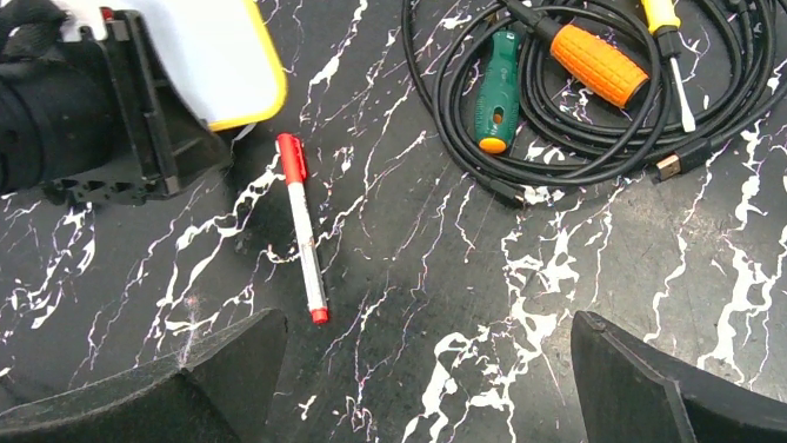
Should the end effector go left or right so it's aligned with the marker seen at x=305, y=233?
Left.
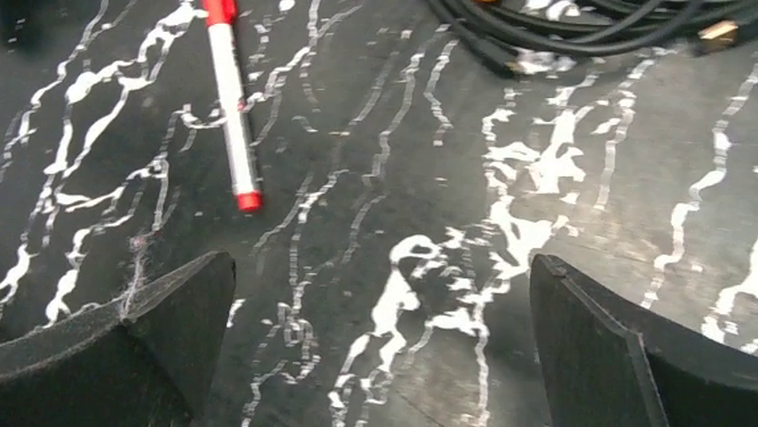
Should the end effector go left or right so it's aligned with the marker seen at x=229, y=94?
Left.
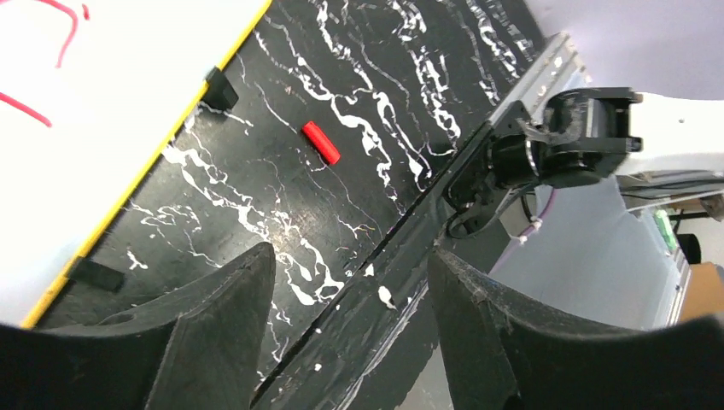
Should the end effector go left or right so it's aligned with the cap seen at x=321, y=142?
Left.
